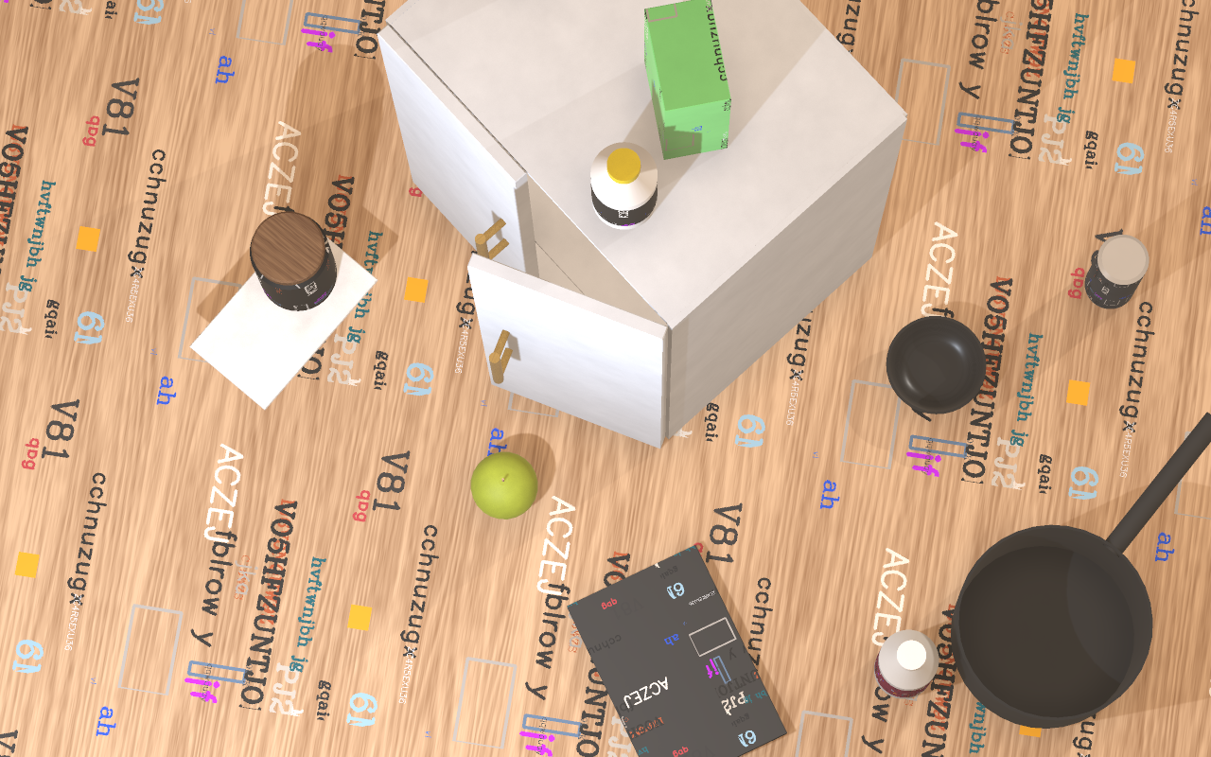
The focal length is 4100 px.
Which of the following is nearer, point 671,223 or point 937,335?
point 671,223

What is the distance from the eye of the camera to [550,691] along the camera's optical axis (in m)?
4.27

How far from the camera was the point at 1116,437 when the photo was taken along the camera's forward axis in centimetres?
431.5

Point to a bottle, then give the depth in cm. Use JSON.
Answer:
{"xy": [623, 185], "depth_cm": 363.8}

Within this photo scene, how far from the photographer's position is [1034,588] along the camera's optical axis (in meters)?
4.28

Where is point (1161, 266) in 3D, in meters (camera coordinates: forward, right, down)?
(4.348, 0.589, -0.119)

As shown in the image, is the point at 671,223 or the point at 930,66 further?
the point at 930,66

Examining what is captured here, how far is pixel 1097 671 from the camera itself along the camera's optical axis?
13.996 feet

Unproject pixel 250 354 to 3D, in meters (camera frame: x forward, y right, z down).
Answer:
(4.266, -0.370, -0.025)

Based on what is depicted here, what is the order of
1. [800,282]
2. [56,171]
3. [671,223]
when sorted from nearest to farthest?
[671,223] → [800,282] → [56,171]

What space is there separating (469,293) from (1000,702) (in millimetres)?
714

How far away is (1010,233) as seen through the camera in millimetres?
4356

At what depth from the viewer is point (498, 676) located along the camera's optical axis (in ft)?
14.03

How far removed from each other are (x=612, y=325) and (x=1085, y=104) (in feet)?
2.77

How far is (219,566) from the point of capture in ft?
14.11

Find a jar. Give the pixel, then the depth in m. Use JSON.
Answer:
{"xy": [293, 261], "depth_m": 4.146}

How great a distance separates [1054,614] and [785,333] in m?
0.41

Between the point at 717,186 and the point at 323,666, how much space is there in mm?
813

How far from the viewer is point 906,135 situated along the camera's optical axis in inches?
172.29
